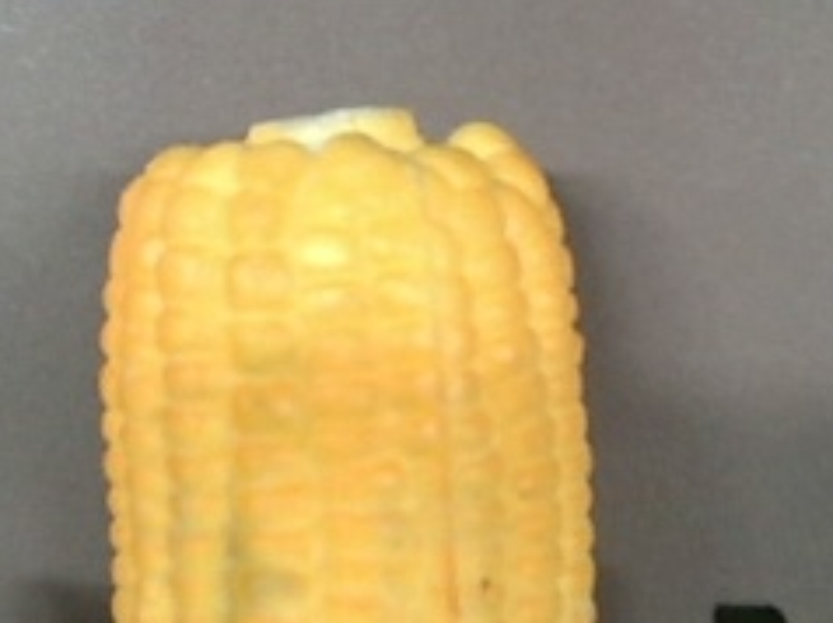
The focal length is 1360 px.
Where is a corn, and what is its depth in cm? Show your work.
Location: (348, 460)
Edge pixels: (115, 555), (590, 540)
Apparent size = √((590 − 115)² + (555 − 540)²) = 475 px
Real size ≈ 4.8 cm
Depth = focal length × real size / apparent size = 1360 × 4.8 / 475 = 13.7 cm
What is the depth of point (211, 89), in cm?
17.3
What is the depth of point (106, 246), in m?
0.173
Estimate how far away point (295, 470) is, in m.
0.128
